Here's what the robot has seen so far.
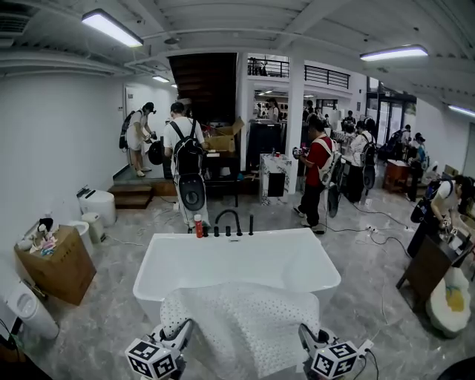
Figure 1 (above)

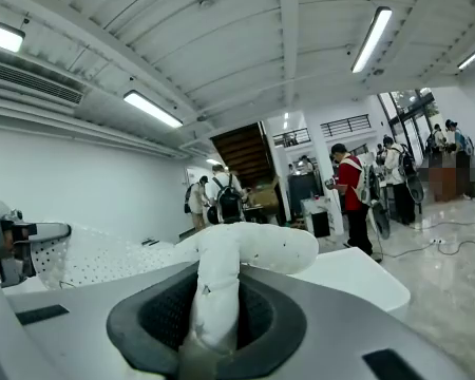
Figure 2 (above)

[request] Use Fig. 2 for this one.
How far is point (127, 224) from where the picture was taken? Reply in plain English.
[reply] Depth: 2.5 meters.
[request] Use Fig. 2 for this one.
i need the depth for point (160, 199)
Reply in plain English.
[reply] That's 3.5 meters.
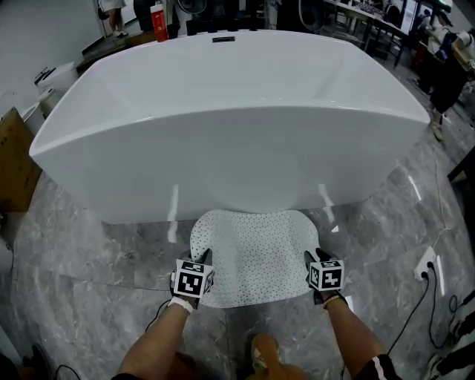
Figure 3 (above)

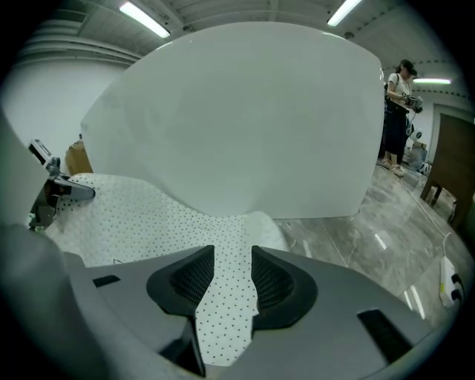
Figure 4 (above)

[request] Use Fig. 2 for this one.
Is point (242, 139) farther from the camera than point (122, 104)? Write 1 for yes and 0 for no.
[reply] 1
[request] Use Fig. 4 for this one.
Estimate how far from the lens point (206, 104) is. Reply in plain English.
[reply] Depth: 0.2 meters.
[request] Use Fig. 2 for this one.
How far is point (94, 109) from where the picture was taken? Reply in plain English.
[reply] About 1.7 meters.
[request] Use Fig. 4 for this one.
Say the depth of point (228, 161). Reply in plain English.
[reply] Around 0.3 meters.
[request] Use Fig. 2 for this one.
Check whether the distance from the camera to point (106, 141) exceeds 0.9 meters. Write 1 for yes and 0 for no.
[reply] 1
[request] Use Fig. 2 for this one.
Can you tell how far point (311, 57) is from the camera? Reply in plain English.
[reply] Point (311, 57) sits about 1.9 meters away.
